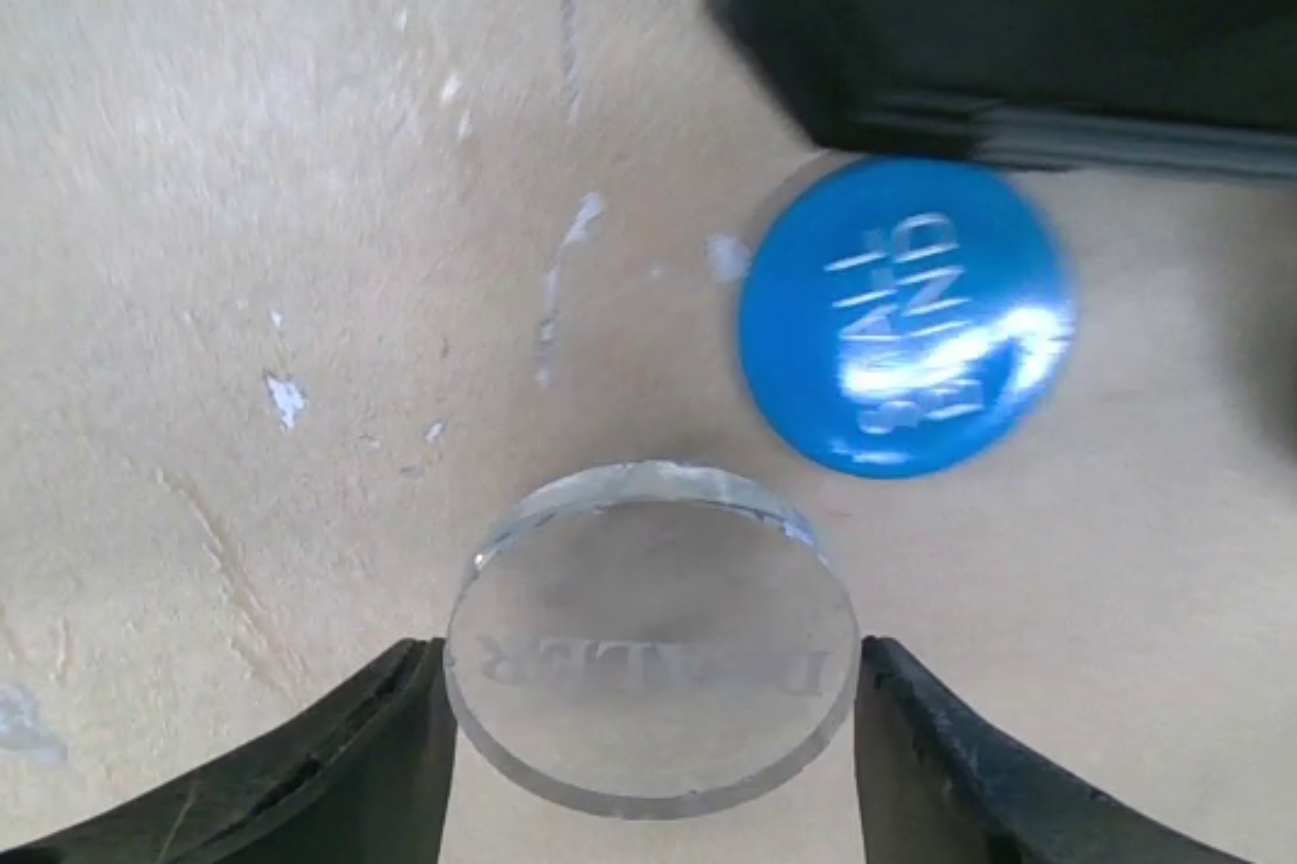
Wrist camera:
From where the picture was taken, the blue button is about 6 inches away.
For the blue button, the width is 2 inches.
